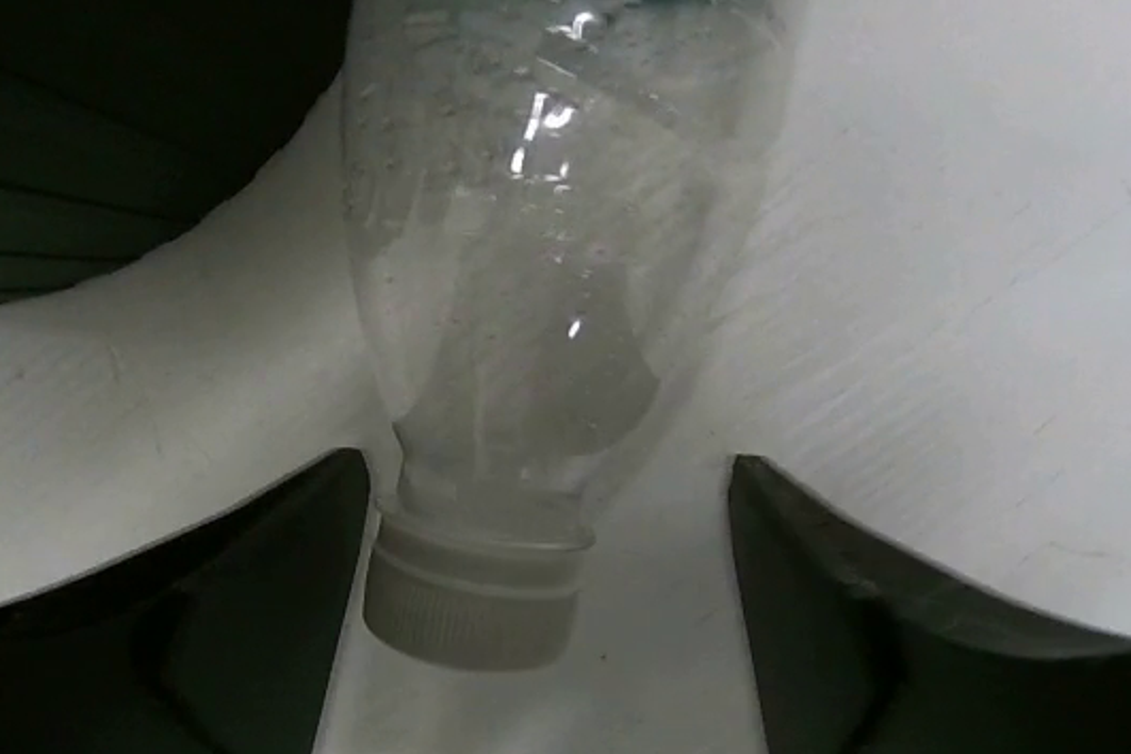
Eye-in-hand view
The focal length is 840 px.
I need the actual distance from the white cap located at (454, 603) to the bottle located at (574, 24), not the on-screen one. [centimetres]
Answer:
About 7.3 centimetres.
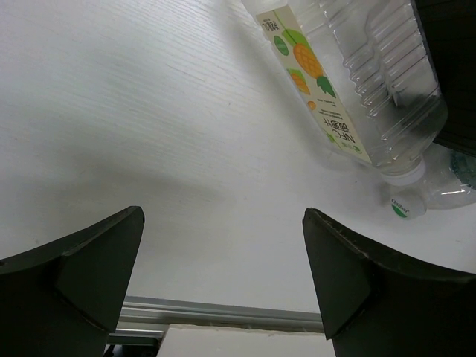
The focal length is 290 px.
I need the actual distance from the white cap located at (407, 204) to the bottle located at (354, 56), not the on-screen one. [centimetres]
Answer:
About 20.0 centimetres.
